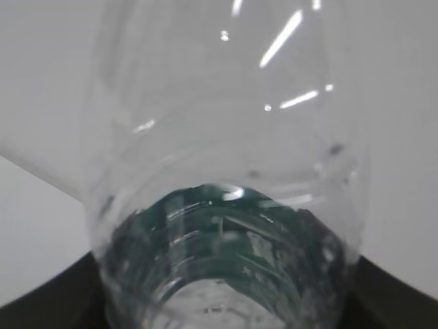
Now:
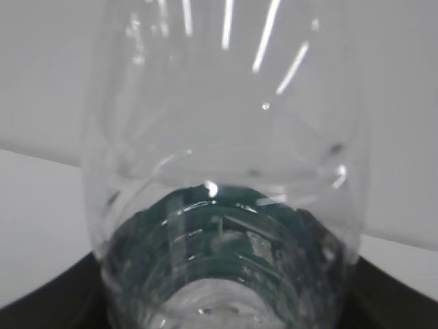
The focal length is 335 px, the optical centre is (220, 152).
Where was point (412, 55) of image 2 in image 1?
[400, 183]
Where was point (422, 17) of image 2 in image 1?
[415, 154]
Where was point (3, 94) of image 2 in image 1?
[23, 107]
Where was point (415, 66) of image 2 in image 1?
[400, 192]
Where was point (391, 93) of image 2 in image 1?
[375, 210]
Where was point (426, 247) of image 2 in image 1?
out of view
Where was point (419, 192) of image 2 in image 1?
hidden
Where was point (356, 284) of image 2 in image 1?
on the gripper
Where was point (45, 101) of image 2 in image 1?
[60, 125]
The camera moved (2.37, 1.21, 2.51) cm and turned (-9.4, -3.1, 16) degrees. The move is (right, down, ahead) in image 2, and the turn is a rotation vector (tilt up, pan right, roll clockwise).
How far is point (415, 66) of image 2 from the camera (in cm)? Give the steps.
In image 1: (400, 192)
Lens distortion: small
Corrected for the turn = (400, 192) rotated by (9.4, 3.1, -16) degrees = (422, 82)
Disparity in y = 82 − 66 = 16 px
Pixels from centre = 82 − 152 = -70 px
Depth = (focal length × move down − pixels from centre × move ahead) ÷ disparity = (335 × 1.21 − (-70) × 2.51) ÷ 16 = (405.35 − (-175.7)) ÷ 16 = 581.05 ÷ 16 = 36.3 cm
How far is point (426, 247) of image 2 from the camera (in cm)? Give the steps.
In image 1: out of view, so can't triangulate
Depth ≈ 48.6 cm
